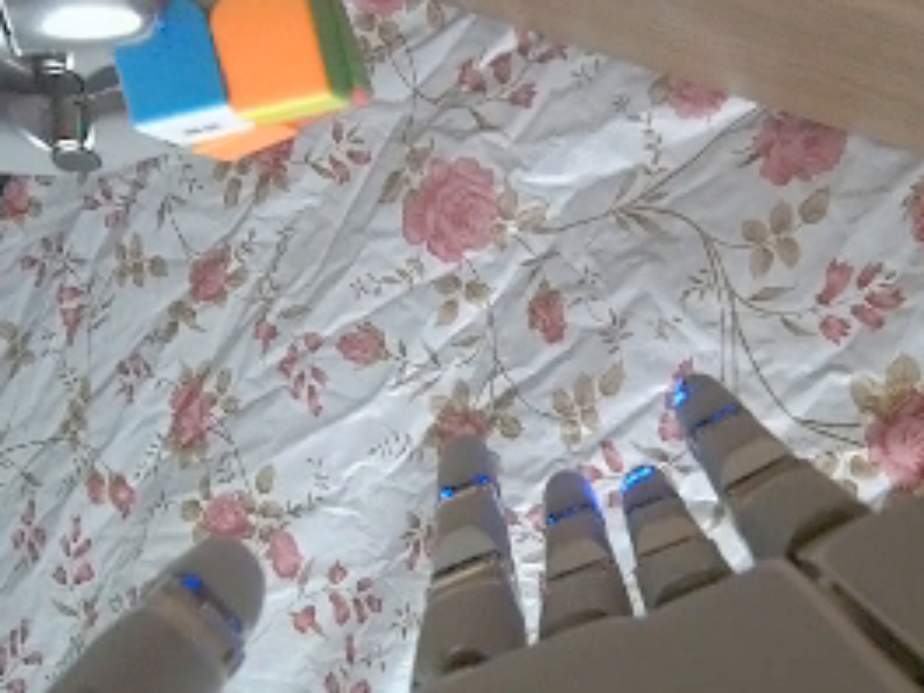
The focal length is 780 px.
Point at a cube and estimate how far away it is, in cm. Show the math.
Location: (169, 68)
Opposite edges: (126, 99), (219, 60)
Apparent span = √((219 − 126)² + (99 − 60)²) = 101 px
Actual span ≈ 2.3 cm
Distance = focal length × actual span / apparent span = 780 × 2.3 / 101 = 17.8 cm
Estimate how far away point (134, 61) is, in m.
0.179
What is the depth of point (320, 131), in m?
0.675
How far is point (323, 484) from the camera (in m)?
0.671
